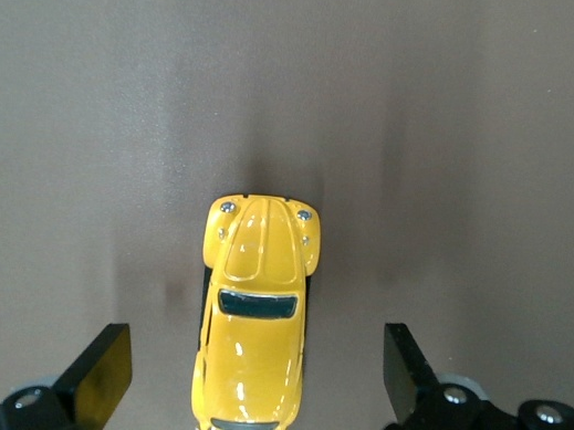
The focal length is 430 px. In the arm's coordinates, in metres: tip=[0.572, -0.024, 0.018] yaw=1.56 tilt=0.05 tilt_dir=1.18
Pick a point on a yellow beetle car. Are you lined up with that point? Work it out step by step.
Yellow beetle car: pixel (256, 314)
Where the gripper would land: (258, 331)
Error right in the image ≈ -0.001 m
Error up in the image ≈ 0.011 m
Image right, in the arm's axes = (cos(yaw), sin(yaw)) = (cos(1.56), sin(1.56)) = (0.011, 1.000)
Image up, in the arm's axes = (-sin(yaw), cos(yaw)) = (-1.000, 0.011)
Move = error right × image right + error up × image up = -0.001 × (0.011, 1.000) + 0.011 × (-1.000, 0.011) = (-0.011, -0.001) m
New position = tip + move = (0.572, -0.024) + (-0.011, -0.001) = (0.561, -0.025) m
Distance to move = √((-0.011)² + (-0.001)²) = 0.011 m
Lined up (within 0.02 m)? 0.011 < 0.02, so yes
